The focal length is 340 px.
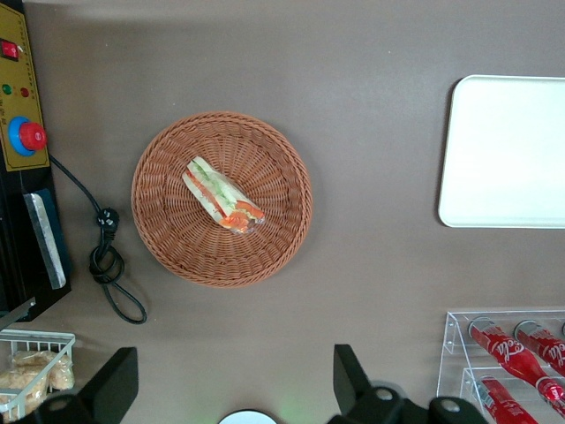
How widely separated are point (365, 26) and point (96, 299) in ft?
2.250

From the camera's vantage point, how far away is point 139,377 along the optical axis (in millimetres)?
675

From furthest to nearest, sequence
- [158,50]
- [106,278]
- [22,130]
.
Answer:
[106,278], [158,50], [22,130]

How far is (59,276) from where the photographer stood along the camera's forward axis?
531mm

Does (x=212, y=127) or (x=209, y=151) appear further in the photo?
(x=209, y=151)

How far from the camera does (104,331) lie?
0.654 meters

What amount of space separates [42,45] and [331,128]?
0.493 meters

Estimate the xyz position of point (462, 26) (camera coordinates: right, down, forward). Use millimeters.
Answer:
(299, -322, 575)

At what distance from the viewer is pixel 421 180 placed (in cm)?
62.2

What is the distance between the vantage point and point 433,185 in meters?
0.625

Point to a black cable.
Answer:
(109,264)

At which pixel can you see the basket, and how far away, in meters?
(169, 230), 0.596 meters

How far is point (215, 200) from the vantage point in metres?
0.508

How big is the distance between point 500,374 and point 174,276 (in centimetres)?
68.7

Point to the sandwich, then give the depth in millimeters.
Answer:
(220,194), 510 millimeters

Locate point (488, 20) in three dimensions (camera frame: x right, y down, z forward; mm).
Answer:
(344, -331, 575)

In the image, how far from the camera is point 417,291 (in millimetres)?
662

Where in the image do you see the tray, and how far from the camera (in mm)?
[507,150], 616 mm

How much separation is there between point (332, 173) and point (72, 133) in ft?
1.488

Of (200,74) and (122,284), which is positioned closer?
(200,74)

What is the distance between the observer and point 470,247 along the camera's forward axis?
64.9cm
